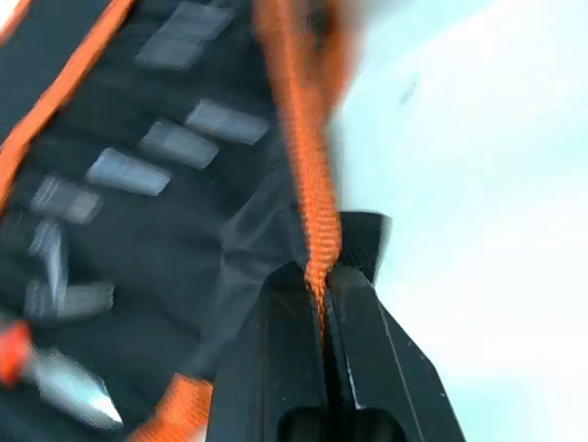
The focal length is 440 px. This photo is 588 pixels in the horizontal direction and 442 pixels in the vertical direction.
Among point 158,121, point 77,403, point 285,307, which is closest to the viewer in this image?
point 285,307

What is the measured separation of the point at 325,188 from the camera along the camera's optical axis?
0.350ft

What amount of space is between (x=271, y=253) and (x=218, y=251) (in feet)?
0.108

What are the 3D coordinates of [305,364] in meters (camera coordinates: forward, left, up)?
(0.063, -0.002, -0.021)

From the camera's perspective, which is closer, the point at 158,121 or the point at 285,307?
the point at 285,307

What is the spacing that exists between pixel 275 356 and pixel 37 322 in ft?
0.392

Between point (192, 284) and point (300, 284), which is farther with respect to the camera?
point (192, 284)

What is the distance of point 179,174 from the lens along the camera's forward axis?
0.156 m

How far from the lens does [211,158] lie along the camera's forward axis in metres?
0.153

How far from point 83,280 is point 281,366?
0.363 feet

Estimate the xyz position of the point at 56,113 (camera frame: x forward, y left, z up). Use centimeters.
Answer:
(17.9, 9.9, 4.5)

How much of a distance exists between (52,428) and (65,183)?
3.42 inches

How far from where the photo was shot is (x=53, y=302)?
0.145 meters

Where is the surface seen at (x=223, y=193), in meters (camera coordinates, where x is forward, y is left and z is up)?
(0.145, 0.023, 0.009)

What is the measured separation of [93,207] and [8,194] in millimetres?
41

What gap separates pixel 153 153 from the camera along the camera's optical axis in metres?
0.162

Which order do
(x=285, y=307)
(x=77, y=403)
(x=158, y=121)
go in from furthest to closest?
(x=158, y=121) → (x=77, y=403) → (x=285, y=307)

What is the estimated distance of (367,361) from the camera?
6.4 centimetres

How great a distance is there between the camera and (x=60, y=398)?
0.131 meters

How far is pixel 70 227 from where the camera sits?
0.156 m

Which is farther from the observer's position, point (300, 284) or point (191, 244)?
point (191, 244)

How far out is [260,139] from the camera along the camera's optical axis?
0.473 ft

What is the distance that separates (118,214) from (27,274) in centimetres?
4.0
